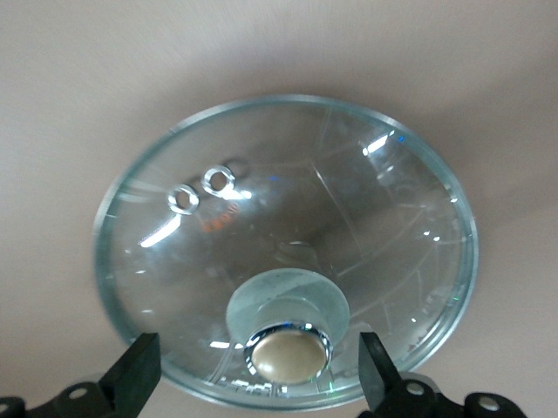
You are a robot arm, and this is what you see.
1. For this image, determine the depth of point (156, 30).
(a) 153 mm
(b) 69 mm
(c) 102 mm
a
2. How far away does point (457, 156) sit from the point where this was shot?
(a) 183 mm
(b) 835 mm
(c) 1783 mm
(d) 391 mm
a
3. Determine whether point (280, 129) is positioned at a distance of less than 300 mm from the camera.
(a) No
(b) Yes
b
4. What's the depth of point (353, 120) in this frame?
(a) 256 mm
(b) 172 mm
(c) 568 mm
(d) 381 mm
b
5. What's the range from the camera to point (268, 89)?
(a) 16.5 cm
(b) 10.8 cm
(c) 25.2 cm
a
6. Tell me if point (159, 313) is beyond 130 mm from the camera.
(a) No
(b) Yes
b
